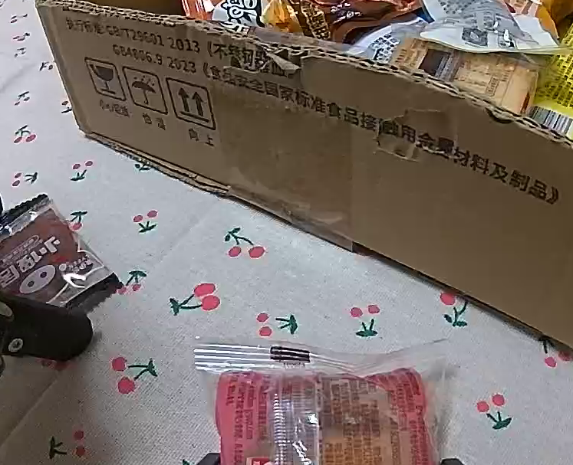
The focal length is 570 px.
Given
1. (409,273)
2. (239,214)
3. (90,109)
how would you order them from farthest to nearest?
1. (90,109)
2. (239,214)
3. (409,273)

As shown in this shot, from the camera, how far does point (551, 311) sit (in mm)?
164

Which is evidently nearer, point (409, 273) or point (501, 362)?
point (501, 362)

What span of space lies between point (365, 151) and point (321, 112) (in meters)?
0.018

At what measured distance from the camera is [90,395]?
0.583 feet

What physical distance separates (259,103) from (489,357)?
0.367ft

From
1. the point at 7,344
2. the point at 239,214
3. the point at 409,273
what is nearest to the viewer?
the point at 7,344

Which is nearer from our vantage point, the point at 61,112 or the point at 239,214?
the point at 239,214

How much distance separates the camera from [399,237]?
0.612 feet

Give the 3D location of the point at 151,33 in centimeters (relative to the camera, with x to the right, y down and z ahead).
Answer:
(-4.7, -7.0, 18.6)

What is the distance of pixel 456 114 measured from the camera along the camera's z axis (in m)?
0.140

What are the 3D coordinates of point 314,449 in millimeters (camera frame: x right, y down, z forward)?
(6, 50, 127)

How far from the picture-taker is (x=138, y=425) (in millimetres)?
170

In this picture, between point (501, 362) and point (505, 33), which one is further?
point (505, 33)

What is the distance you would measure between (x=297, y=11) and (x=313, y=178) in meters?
0.111

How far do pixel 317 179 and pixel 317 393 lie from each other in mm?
79

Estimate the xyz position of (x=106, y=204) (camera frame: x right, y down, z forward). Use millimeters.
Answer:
(-77, -14, 236)

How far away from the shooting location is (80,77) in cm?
23.2

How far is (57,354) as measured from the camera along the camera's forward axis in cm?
17.9

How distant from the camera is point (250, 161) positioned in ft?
0.675

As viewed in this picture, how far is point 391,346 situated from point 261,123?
0.085m

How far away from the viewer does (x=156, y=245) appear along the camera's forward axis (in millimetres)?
218

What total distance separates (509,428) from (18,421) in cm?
16.3
